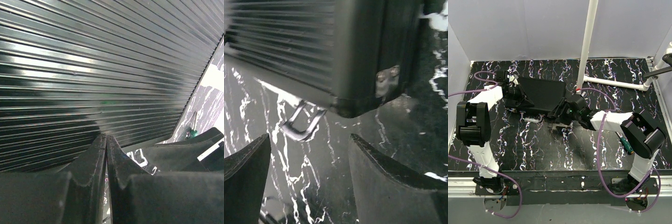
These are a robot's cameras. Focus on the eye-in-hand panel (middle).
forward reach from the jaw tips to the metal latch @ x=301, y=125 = 0.07 meters
